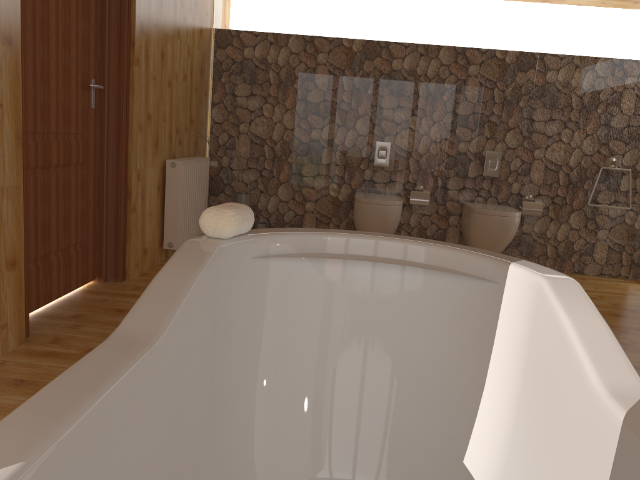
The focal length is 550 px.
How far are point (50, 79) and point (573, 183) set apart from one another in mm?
3773

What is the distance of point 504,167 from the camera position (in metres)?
4.45

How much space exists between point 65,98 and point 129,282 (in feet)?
3.60

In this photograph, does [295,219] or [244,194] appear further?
[295,219]

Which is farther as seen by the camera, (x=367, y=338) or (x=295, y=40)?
(x=295, y=40)

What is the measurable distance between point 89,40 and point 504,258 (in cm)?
248

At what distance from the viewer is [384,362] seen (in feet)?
4.87

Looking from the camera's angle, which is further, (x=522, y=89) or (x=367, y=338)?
(x=522, y=89)

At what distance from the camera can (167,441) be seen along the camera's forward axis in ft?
3.17

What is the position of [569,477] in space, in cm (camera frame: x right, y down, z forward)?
(41, 39, 92)

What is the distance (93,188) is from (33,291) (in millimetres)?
715

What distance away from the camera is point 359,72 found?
174 inches

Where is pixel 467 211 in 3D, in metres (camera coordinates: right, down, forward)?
(1.15, -0.22, 4.32)

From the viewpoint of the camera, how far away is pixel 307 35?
14.4ft

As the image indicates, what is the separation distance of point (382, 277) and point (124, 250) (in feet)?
7.18

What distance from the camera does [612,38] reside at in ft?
13.8

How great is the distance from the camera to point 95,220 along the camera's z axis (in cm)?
313

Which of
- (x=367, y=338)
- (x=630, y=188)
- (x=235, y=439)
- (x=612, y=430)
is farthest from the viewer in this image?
(x=630, y=188)

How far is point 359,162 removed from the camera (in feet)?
14.9

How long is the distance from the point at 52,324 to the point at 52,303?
0.32 meters

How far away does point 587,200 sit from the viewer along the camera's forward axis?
444 cm

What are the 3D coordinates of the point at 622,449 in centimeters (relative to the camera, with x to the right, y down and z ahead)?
(42, 29, 77)

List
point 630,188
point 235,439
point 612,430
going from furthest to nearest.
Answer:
point 630,188, point 235,439, point 612,430
